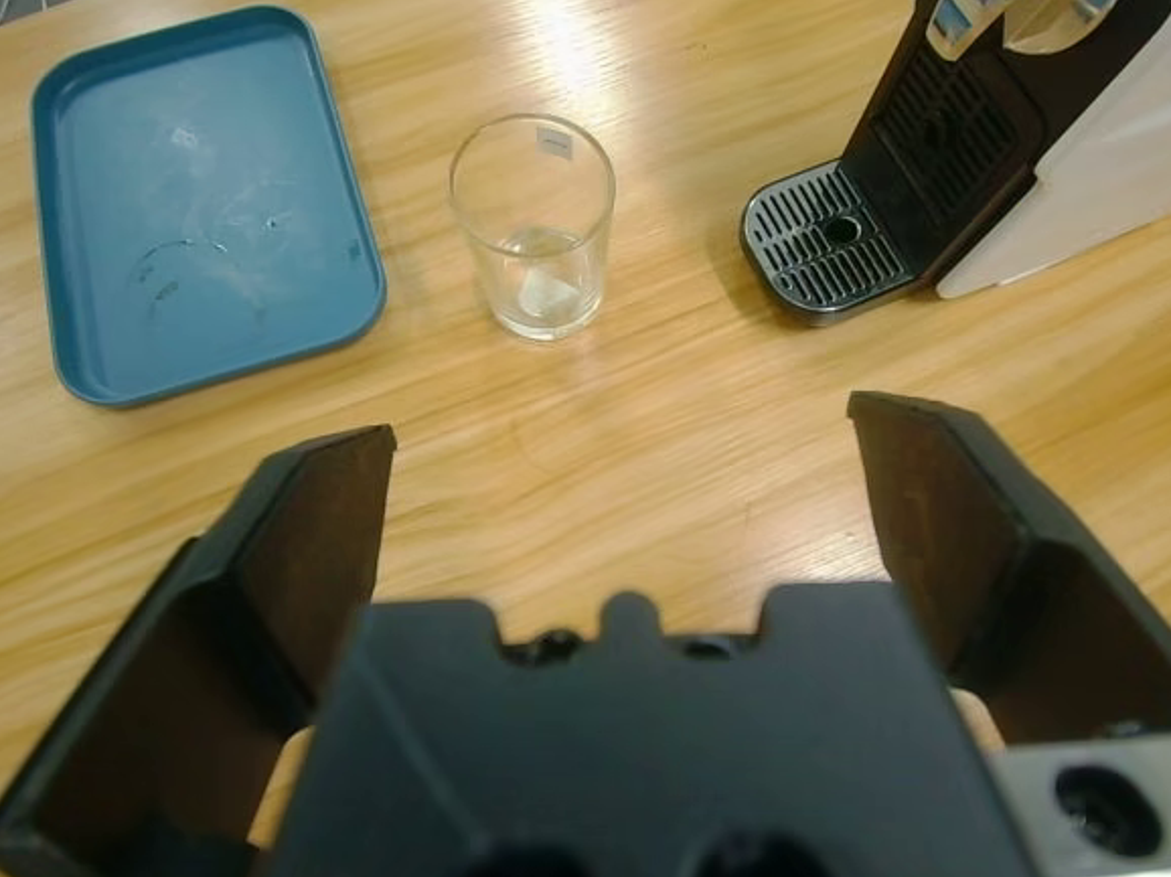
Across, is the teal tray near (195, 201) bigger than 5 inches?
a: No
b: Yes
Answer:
b
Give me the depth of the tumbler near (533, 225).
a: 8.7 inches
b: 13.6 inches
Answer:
b
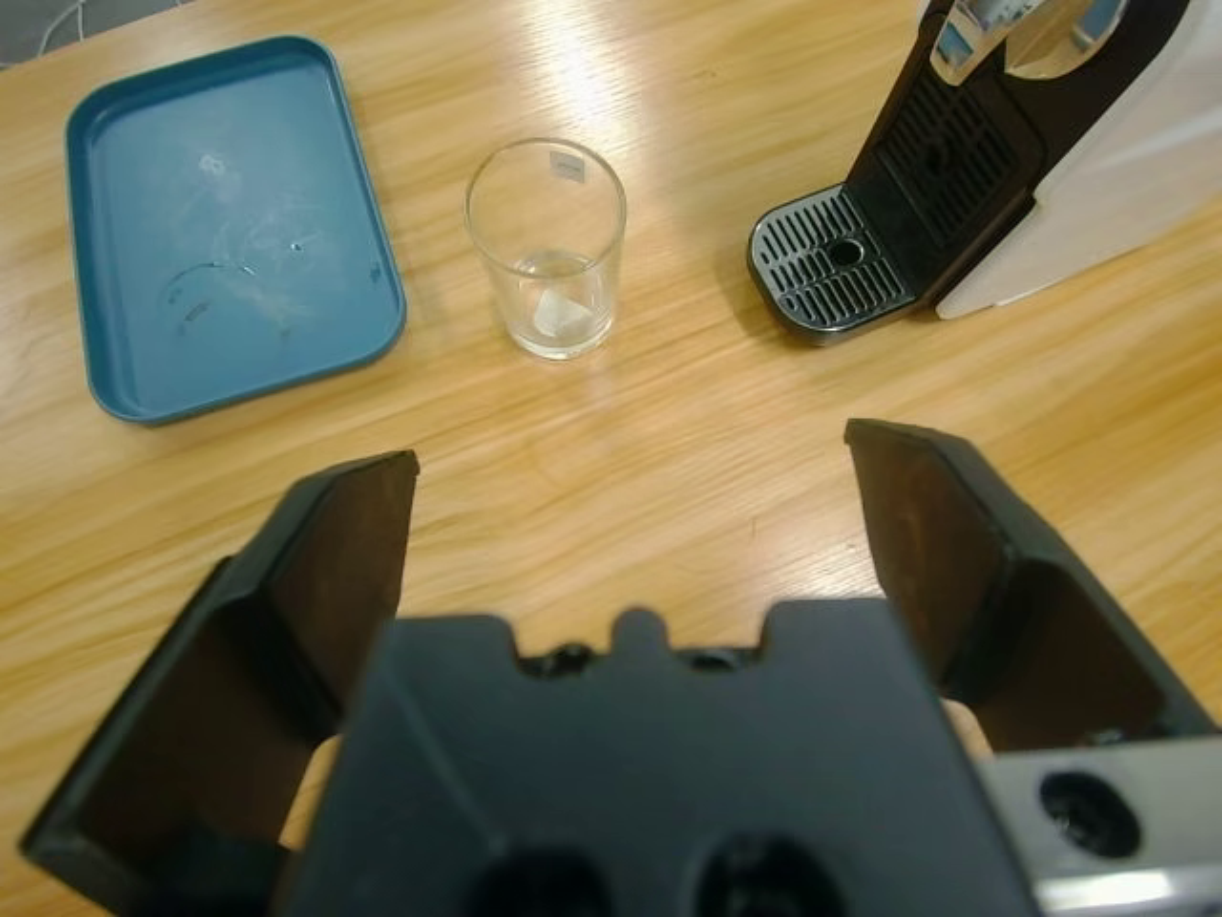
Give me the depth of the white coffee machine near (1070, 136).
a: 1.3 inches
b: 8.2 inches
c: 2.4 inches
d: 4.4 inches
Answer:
b
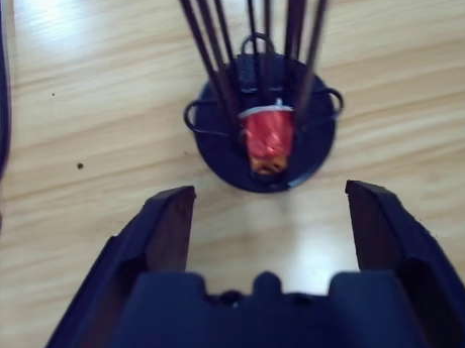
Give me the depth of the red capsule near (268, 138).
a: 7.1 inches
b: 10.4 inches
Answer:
a
